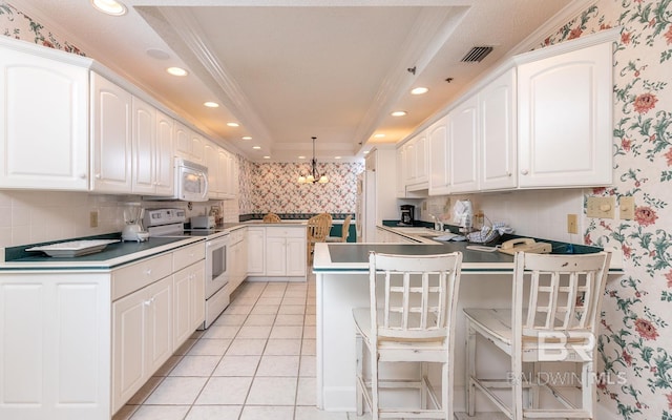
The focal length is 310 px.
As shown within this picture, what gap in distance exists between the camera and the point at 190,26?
2230mm

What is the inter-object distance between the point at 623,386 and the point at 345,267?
1.48m

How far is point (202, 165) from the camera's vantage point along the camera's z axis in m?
3.53

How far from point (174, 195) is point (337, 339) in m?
2.10

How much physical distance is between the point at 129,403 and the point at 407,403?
1658 millimetres

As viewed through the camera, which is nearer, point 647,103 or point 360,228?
point 647,103

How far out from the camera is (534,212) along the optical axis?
7.04 ft

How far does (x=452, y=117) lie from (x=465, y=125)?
281mm

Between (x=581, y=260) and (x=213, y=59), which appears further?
(x=213, y=59)

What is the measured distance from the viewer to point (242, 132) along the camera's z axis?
14.4 feet

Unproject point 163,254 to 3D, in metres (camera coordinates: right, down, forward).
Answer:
(-1.18, 0.31, 2.14)

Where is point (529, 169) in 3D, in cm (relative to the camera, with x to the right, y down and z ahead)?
(109, -23, 177)

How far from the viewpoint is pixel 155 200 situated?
10.3 feet

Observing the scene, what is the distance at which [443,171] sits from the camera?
290 centimetres

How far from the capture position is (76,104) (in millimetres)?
1751

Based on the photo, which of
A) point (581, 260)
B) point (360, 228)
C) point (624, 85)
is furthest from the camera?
point (360, 228)

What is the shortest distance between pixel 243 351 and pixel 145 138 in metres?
1.86

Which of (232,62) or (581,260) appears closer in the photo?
(581,260)

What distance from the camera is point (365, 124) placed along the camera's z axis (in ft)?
15.7

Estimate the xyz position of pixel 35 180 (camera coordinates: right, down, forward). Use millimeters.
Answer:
(-1583, -157, 1648)

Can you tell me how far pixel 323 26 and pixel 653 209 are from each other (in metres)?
2.23

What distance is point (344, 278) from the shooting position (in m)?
1.84

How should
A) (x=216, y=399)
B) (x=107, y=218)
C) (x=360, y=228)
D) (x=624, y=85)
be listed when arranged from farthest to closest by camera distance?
1. (x=360, y=228)
2. (x=107, y=218)
3. (x=216, y=399)
4. (x=624, y=85)
